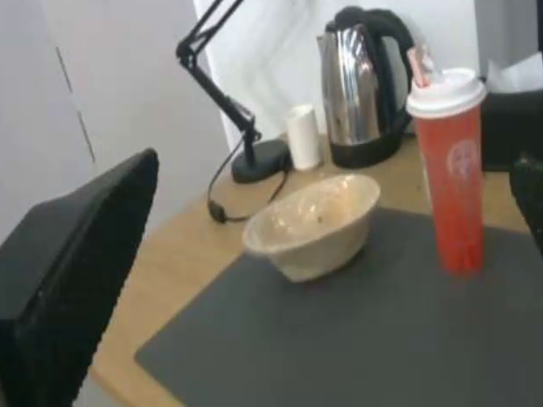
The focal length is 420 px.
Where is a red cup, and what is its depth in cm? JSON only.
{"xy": [446, 114], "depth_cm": 47.4}
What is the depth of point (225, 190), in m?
1.00
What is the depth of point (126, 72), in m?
1.24
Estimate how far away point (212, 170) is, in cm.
143.4
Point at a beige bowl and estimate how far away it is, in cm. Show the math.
Location: (336, 206)
Edges: (299, 191), (337, 267)
Size in pixels = sqrt((337 - 299)^2 + (267 - 191)^2) = 85 px
Real size: about 12.9 cm
Distance from the camera = focal length * real size / size in pixels = 420 * 12.9 / 85 = 63.7 cm
